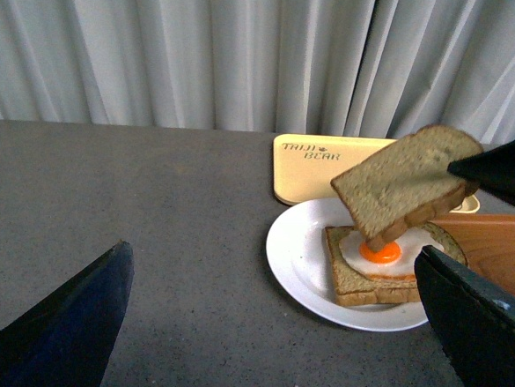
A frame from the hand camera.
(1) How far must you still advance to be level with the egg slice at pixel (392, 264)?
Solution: 20.3 cm
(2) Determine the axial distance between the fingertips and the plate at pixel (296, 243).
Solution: 25.6 cm
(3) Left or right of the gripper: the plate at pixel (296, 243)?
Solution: right
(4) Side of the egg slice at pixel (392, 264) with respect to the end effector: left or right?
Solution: right
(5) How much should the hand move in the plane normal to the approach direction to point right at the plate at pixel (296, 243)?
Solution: right: 6.0 cm; down: 21.2 cm
